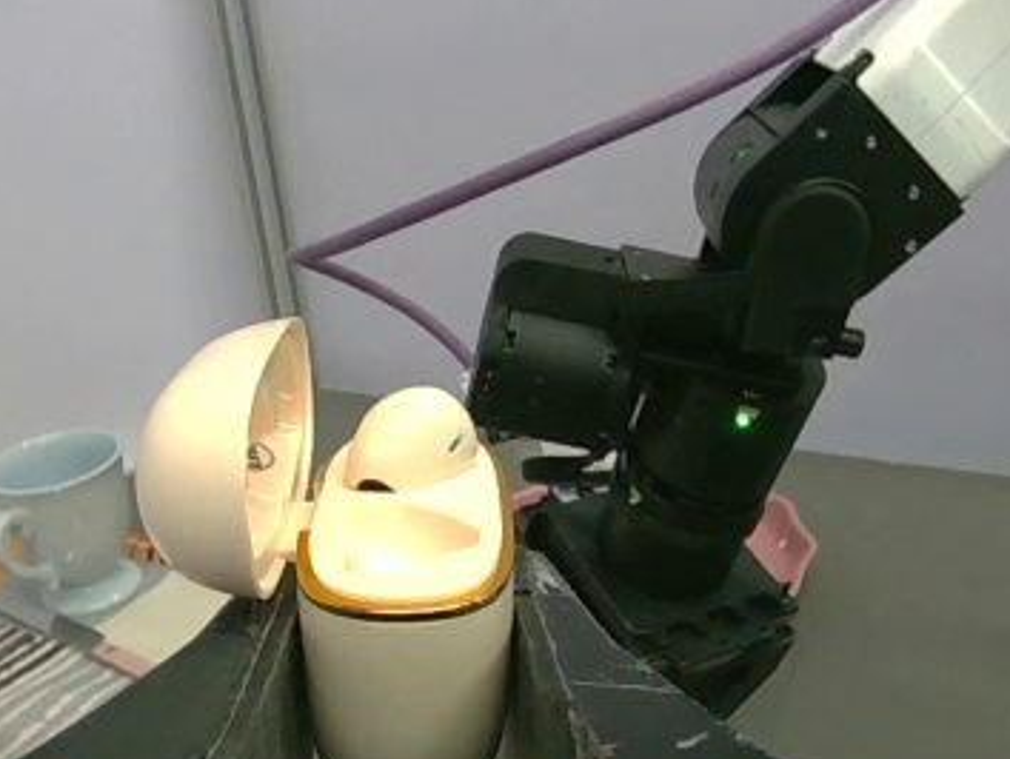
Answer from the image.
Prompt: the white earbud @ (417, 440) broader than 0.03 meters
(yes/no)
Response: No.

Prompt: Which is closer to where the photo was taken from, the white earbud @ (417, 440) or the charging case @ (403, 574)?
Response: Between the white earbud @ (417, 440) and the charging case @ (403, 574), the lens is nearest to the charging case.

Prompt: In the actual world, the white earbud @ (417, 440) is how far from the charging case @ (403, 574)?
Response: The 3D distance between the white earbud @ (417, 440) and the charging case @ (403, 574) comes to 26 millimeters.

